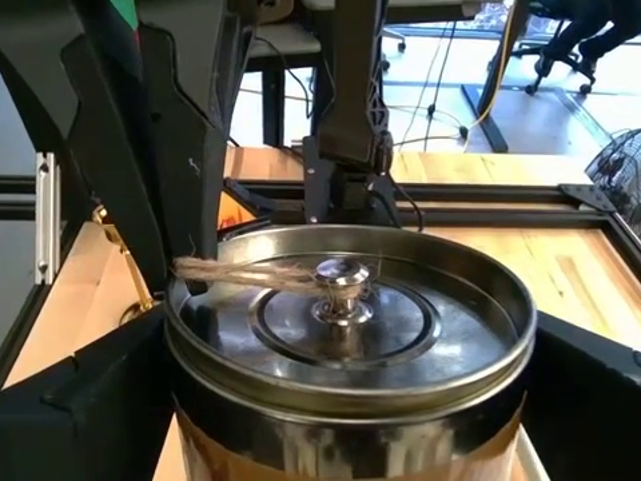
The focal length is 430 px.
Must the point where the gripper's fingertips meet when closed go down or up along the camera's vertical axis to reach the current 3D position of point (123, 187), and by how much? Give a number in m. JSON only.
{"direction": "up", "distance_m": 0.029}

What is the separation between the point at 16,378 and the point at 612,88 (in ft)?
11.963

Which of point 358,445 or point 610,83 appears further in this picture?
point 610,83

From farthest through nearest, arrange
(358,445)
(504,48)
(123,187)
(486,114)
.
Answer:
(486,114)
(504,48)
(123,187)
(358,445)

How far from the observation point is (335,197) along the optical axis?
58.3 centimetres

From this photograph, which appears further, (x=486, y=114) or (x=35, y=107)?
(x=486, y=114)

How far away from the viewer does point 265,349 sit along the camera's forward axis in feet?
0.270

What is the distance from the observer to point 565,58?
9.448 feet

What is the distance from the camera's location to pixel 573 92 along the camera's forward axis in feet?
9.703

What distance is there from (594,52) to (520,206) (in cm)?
285.6

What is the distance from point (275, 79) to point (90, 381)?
1.373 metres

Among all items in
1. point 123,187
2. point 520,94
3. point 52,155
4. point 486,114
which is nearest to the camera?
point 123,187

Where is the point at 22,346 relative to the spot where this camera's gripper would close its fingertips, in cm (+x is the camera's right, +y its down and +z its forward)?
(-31.7, 9.2, 32.4)

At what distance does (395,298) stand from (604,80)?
3.721 meters

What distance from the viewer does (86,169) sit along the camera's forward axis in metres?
0.085

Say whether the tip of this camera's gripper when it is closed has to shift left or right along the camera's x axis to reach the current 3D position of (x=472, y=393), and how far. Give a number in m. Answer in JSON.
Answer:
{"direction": "right", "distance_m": 0.017}

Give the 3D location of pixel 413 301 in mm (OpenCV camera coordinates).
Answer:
(21, 14, 100)

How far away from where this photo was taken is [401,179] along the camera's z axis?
0.680 meters

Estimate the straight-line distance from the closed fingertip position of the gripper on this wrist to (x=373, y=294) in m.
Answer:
0.012

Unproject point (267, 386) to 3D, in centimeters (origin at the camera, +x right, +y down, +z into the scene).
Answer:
(-0.8, 2.2, 6.6)

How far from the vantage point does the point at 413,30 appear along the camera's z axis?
3.327 m

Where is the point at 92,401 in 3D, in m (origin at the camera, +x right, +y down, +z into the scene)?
(-0.033, 0.023, 0.061)

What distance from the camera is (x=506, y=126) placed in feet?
8.425

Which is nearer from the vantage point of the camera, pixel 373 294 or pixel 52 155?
pixel 373 294

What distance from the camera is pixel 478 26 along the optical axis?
320.3 cm

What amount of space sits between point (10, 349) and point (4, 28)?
464mm
